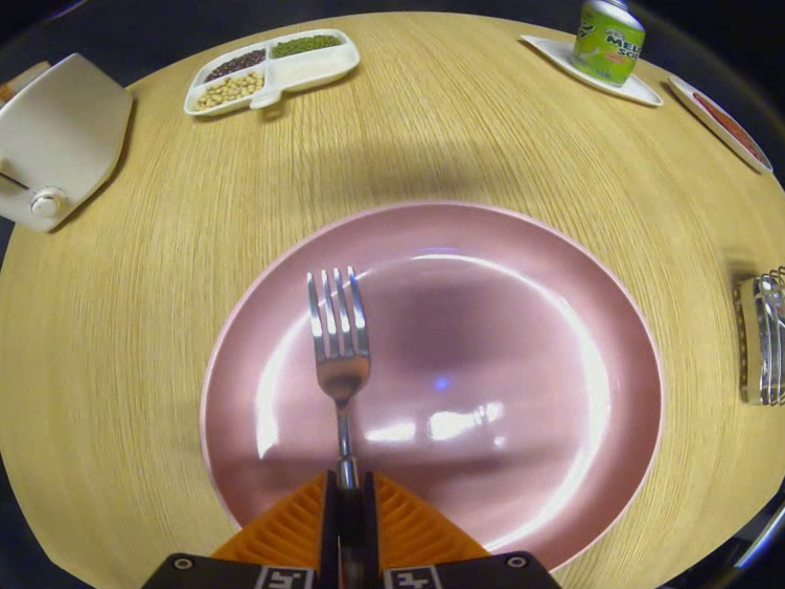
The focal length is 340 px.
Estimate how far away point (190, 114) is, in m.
0.20
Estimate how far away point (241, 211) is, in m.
0.19
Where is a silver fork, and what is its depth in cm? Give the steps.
Position in the image: (338, 343)
Edge pixels: (318, 381), (368, 375)
Span in pixels = sqrt((368 - 318)**2 + (381 - 375)**2) = 50 px
Actual span ~ 2.3 cm
Depth = focal length * actual span / span in pixels = 340 * 2.3 / 50 = 15.6 cm
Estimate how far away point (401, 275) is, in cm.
16.1
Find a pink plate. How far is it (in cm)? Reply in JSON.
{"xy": [505, 411], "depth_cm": 14.7}
